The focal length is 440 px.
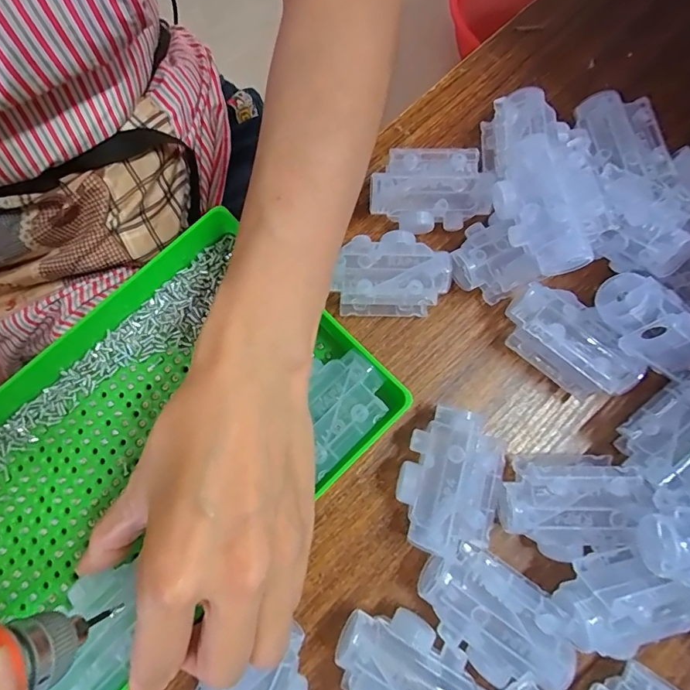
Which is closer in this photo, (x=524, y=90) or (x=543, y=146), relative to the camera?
(x=543, y=146)

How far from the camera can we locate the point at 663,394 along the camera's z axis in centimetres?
23.7

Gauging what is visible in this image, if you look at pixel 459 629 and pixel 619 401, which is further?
pixel 619 401

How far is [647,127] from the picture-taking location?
251 millimetres

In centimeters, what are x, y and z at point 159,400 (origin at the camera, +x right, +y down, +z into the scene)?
(-10.3, 3.0, 23.9)

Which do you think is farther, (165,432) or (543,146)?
(543,146)

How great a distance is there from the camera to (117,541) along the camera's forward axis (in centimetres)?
19.2

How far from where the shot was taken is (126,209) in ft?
1.035

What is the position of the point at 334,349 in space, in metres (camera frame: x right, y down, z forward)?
(-0.007, 0.002, 0.248)

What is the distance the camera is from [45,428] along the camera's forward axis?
0.767 ft

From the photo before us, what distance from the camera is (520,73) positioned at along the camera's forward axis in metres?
0.289

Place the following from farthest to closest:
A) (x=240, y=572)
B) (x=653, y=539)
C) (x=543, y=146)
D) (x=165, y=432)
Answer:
(x=543, y=146), (x=653, y=539), (x=165, y=432), (x=240, y=572)

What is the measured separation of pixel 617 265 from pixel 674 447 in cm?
9.5

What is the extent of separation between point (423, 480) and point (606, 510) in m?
0.085

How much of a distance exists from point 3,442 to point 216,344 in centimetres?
15.1

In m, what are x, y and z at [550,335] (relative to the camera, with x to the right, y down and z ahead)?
(0.104, -0.006, 0.230)

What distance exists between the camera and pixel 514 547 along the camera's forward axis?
249mm

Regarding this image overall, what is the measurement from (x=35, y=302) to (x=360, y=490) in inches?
11.45

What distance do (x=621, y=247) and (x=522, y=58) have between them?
0.156 metres

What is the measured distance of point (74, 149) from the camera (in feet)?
0.925

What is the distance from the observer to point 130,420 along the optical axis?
0.237 m

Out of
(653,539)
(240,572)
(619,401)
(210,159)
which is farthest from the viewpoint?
(210,159)

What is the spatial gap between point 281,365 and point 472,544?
125mm
